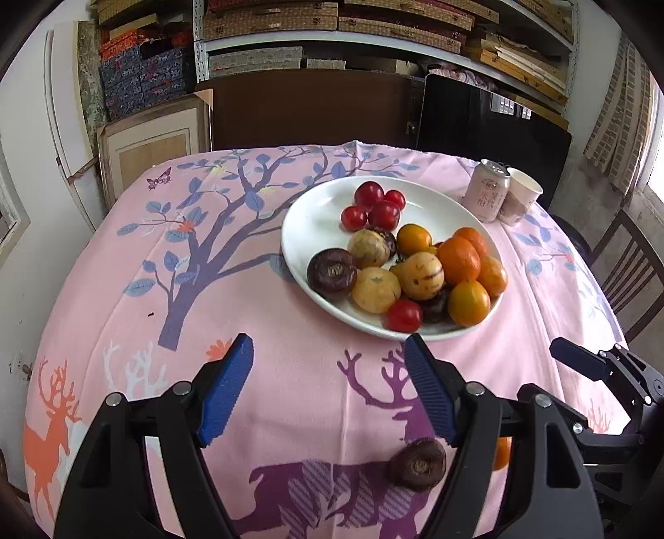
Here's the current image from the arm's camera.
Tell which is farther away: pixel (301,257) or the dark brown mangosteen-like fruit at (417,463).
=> pixel (301,257)
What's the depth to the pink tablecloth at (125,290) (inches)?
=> 9.0 inches
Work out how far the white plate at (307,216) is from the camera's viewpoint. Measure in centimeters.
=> 29.5 centimeters
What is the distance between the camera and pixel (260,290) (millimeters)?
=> 246 millimeters
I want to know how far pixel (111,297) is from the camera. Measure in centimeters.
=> 22.1 centimeters
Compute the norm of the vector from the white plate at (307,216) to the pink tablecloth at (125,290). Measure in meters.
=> 0.240 meters
